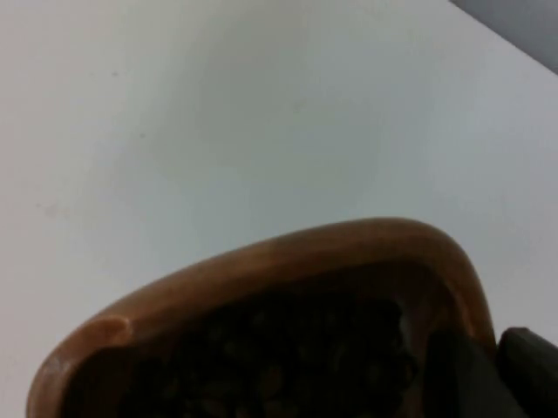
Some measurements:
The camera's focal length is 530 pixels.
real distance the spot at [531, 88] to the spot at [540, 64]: 1.8 cm
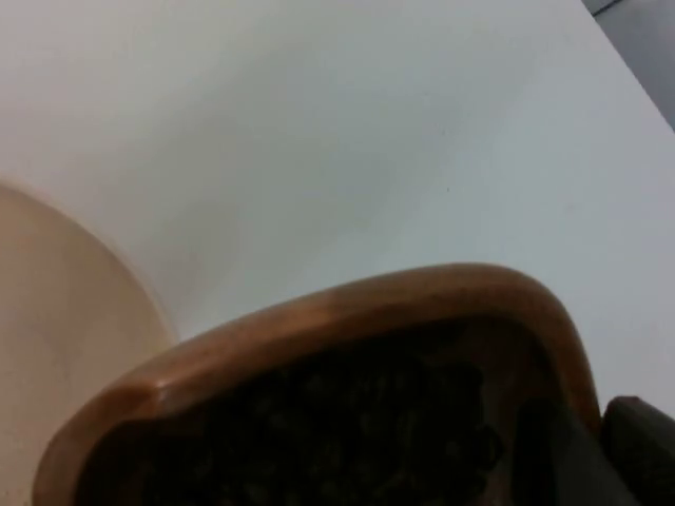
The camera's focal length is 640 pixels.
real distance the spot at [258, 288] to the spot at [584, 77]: 27.0 cm
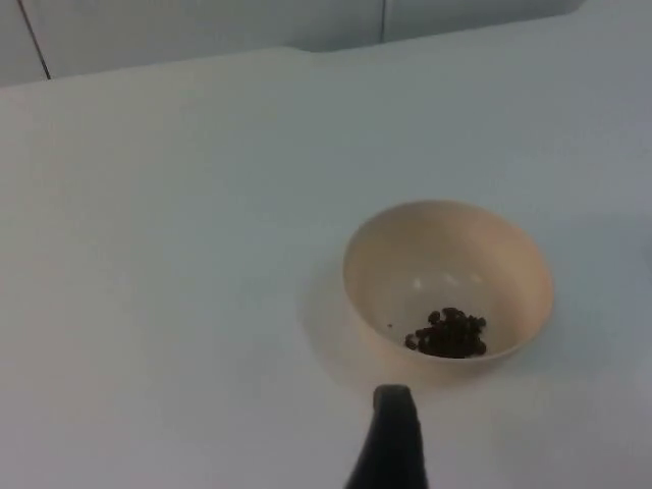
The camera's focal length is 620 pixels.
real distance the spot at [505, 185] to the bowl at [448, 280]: 13.6 cm
